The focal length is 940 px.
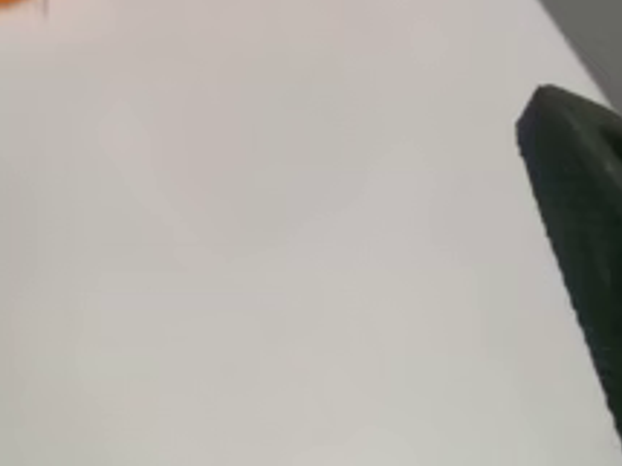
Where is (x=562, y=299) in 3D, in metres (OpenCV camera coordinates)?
(0.086, 0.023, 0.368)

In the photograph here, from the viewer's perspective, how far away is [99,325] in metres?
0.308

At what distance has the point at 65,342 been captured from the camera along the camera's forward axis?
300mm

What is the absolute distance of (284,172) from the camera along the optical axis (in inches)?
14.90

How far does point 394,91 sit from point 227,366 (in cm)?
17.1

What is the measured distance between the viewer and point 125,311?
12.41 inches

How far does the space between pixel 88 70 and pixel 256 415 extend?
172 mm

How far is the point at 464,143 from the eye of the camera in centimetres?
41.5

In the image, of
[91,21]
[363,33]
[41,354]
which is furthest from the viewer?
[363,33]

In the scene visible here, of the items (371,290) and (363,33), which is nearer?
(371,290)

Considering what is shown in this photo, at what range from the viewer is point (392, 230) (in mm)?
372

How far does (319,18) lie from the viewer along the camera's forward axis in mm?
455

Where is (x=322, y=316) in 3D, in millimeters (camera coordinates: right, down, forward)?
(2, 28, 335)

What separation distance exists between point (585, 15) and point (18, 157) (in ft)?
2.027

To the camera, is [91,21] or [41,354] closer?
[41,354]

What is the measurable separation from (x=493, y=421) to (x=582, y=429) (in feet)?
0.096

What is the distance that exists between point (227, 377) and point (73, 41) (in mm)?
179

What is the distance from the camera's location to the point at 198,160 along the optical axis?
1.216ft

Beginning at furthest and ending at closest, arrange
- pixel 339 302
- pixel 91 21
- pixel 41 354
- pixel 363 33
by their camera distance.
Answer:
pixel 363 33
pixel 91 21
pixel 339 302
pixel 41 354

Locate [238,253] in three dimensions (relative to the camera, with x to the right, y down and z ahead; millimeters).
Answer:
(-27, 7, 345)

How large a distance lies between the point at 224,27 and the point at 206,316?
0.548 feet

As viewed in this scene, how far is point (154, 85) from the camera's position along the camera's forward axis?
0.396 m
